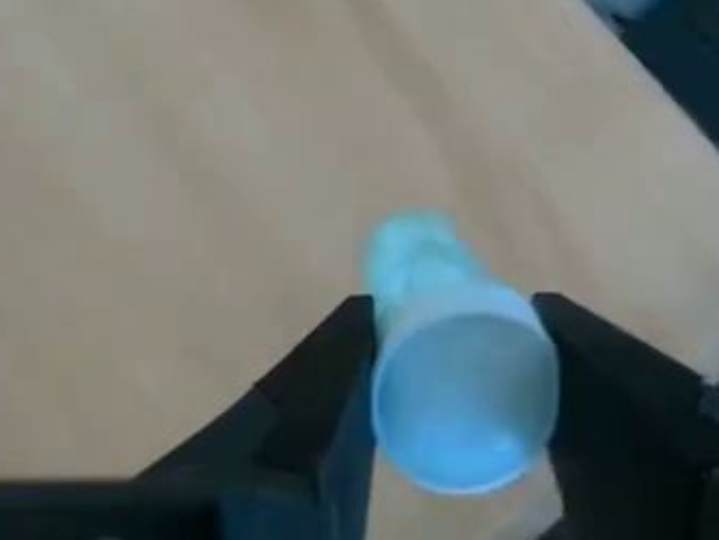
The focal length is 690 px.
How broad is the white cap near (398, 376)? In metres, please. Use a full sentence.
To grasp the white cap near (398, 376), the gripper must open about 0.024 m.
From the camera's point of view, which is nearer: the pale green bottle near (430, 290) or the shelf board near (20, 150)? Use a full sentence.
Of the pale green bottle near (430, 290) and the shelf board near (20, 150), nearest the camera position is the pale green bottle.
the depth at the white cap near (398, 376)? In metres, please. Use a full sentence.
Along the camera's viewing axis, the white cap near (398, 376) is 0.083 m out.
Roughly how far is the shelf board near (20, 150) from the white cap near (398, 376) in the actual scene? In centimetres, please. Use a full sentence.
The distance separating the shelf board near (20, 150) and the white cap near (398, 376) is roughly 17.3 cm.
